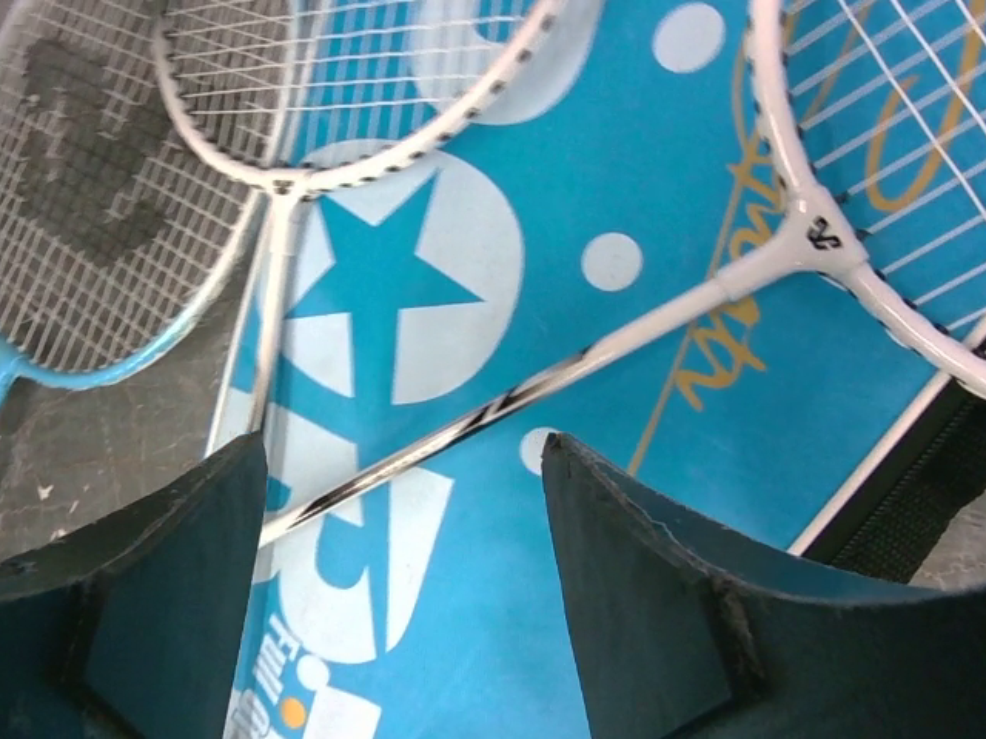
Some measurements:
Relative to the end effector, the racket at (920, 83) falls on the right.
The camera is separated from the racket at (920, 83) by six inches.
